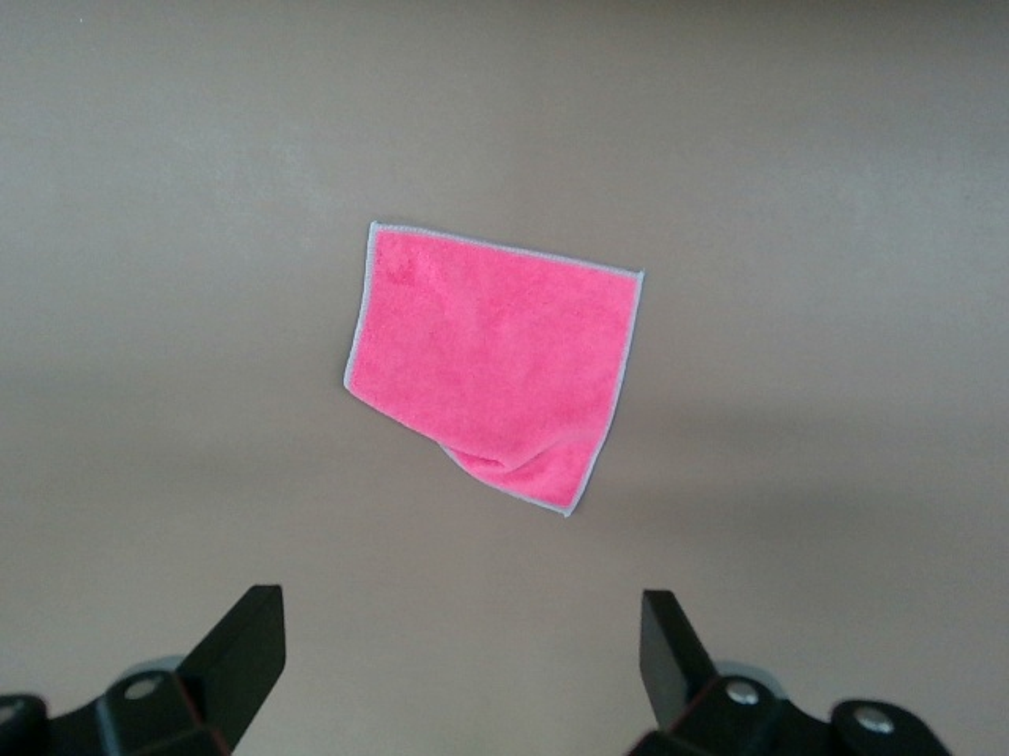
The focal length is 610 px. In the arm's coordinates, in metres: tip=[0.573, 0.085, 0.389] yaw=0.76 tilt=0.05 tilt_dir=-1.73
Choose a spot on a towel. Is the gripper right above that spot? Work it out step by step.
Towel: at (492, 347)
Going straight down, the gripper lands at: (509, 383)
Error right in the image ≈ -0.014 m
Error up in the image ≈ 0.033 m
Image right, in the arm's axes = (cos(yaw), sin(yaw)) = (cos(0.76), sin(0.76)) = (0.725, 0.689)
Image up, in the arm's axes = (-sin(yaw), cos(yaw)) = (-0.689, 0.725)
Move = error right * image right + error up * image up = -0.014 * (0.725, 0.689) + 0.033 * (-0.689, 0.725) = (-0.033, 0.014) m
Target = tip + move = (0.573, 0.085) + (-0.033, 0.014) = (0.540, 0.099) m
Length of the move = sqrt((-0.033)^2 + 0.014^2) = 0.036 m
Lined up (within 0.02 m)? 0.036 >= 0.02, so no
